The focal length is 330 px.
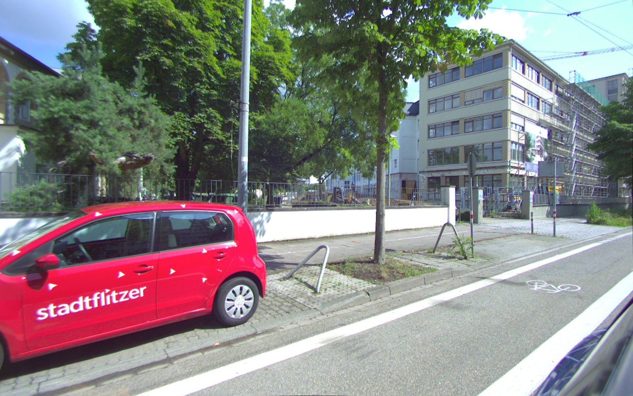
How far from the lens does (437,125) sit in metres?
54.0

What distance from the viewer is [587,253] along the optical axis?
9.09 meters

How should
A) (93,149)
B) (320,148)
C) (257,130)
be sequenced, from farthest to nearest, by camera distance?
(320,148), (257,130), (93,149)

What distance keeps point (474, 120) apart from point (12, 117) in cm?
4830

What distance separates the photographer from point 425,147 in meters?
51.7

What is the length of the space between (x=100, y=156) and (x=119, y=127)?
3828 mm

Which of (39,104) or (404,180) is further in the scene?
(404,180)

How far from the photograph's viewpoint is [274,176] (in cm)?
1845

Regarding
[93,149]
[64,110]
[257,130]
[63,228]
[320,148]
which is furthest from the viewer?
[320,148]

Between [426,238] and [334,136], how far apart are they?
1065cm

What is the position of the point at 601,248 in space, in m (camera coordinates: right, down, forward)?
(8.81, 1.59, 9.96)

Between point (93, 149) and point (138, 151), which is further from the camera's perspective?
point (138, 151)

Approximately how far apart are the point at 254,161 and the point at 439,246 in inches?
452

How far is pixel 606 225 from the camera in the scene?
63.3ft

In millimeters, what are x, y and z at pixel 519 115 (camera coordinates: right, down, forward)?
(28046, -10294, 44298)

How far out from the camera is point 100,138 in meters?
9.24

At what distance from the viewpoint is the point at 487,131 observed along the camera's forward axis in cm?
4431

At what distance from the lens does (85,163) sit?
1037 cm

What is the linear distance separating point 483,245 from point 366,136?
1078 cm

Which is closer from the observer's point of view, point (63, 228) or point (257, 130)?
point (63, 228)

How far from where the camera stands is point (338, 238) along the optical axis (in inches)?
434

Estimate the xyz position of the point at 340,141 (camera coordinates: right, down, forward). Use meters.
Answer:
(1.75, -3.17, 20.38)

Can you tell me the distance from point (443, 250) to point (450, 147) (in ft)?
147
